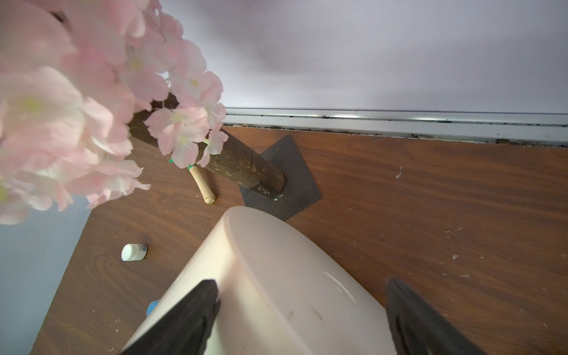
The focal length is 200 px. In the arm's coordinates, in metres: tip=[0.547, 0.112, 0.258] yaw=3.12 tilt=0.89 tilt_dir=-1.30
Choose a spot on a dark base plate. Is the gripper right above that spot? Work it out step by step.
Dark base plate: at (301, 183)
Going straight down, the gripper lands at: (344, 272)
Offset right in the image ≈ -0.066 m
Offset up in the image ≈ 0.139 m
Image right, in the arm's axes = (cos(yaw), sin(yaw)) = (cos(3.12), sin(3.12)) = (-1.000, 0.022)
Image up, in the arm's axes = (-sin(yaw), cos(yaw)) = (-0.022, -1.000)
Move = offset right × image right + offset up × image up = -0.066 × (-1.000, 0.022) + 0.139 × (-0.022, -1.000) = (0.063, -0.140) m
New position = tip + move = (0.547, 0.112) + (0.063, -0.140) = (0.610, -0.028) m
Distance to move = √(0.063² + (-0.140)²) = 0.154 m
Lined up (within 0.02 m)? 0.154 ≥ 0.02, so no
